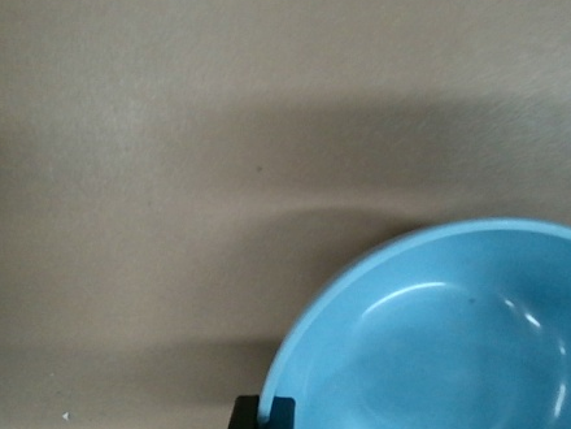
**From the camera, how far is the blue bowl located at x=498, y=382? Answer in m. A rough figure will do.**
Depth: 0.18 m.

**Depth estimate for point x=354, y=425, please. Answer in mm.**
Close to 178 mm.

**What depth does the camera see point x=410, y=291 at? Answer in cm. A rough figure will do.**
About 17 cm from the camera.

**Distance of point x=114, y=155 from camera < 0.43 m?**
Yes

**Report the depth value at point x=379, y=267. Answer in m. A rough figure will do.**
0.17 m from the camera.

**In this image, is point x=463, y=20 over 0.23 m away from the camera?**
No

